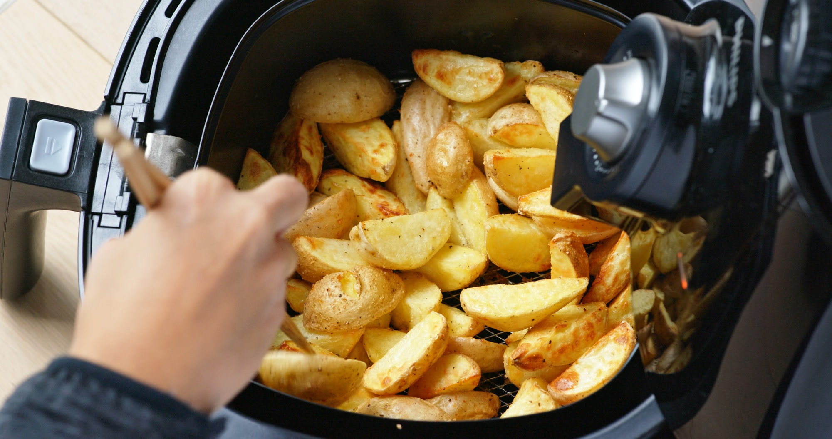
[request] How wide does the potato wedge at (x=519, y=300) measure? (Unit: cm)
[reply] 2.4 centimetres.
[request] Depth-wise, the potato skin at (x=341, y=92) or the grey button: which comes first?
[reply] The grey button.
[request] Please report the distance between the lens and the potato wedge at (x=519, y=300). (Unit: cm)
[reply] 42.4 centimetres.
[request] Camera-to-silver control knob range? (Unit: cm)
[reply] 31.1 centimetres.
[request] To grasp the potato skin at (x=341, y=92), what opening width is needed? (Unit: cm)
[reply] 4.1 centimetres.
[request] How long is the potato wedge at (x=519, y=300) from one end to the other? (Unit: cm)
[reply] 6.6 centimetres.
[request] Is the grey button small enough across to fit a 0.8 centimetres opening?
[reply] No.
